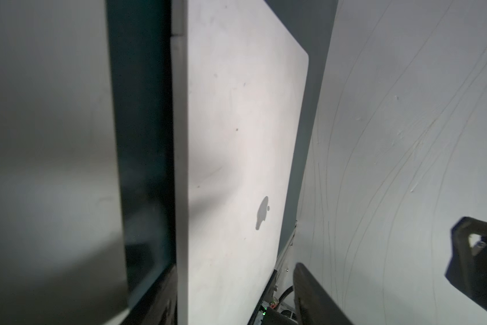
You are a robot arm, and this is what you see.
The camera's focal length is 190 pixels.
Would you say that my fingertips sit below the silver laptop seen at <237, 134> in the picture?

Yes.

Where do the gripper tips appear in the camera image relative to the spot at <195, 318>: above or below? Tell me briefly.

In the camera image, the gripper tips are above the spot at <195, 318>.

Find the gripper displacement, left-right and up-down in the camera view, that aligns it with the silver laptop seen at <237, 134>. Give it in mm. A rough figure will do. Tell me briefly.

That's 1 mm to the right and 53 mm up.

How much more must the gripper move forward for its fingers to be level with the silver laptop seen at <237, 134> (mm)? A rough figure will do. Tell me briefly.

49 mm in the pointing direction.

